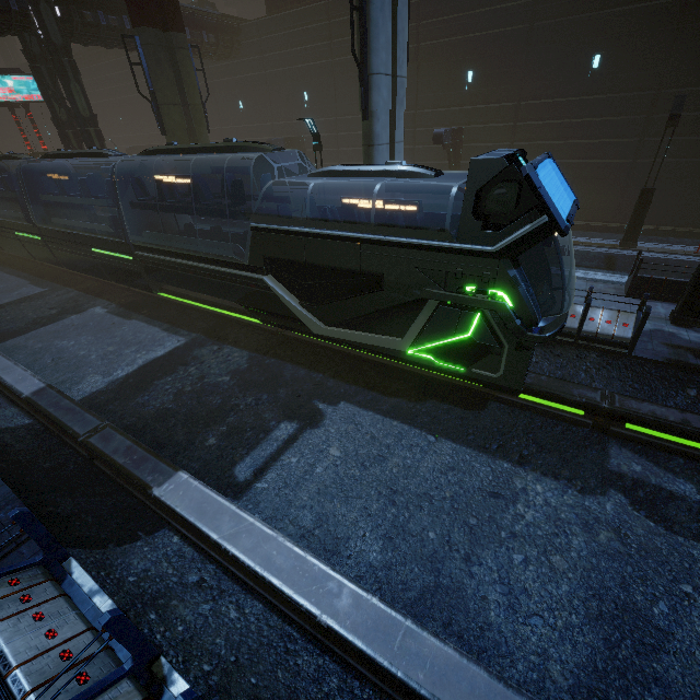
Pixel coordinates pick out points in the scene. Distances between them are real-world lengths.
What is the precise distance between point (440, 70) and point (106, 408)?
78.7ft

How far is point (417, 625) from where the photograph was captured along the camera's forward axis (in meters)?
4.69

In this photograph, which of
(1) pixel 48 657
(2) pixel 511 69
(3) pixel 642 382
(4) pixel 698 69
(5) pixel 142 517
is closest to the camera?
(1) pixel 48 657

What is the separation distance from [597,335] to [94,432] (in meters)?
12.9

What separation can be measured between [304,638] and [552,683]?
3.43 m

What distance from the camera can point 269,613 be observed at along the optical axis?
5.48 m

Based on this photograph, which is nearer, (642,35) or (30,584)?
(30,584)

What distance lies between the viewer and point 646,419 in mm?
7617

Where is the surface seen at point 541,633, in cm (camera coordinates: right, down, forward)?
(281, 415, 512)

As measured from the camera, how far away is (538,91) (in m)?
18.5

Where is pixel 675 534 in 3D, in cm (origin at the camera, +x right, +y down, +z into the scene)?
(577, 327, 620)

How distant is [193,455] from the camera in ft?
27.4

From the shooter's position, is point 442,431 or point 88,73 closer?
point 442,431

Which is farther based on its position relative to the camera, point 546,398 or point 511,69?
point 511,69

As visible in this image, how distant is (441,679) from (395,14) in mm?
15254

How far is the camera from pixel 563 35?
16891 mm

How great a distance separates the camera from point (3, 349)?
13.3 metres

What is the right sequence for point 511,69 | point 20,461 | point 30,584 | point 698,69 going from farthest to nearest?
point 511,69, point 698,69, point 20,461, point 30,584

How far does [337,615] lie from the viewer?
15.9 feet

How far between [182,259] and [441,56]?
19.1m

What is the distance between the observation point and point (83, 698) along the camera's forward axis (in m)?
3.50

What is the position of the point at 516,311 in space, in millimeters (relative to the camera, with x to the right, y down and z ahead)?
(3297, -767, 6918)

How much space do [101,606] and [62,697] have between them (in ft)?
4.26
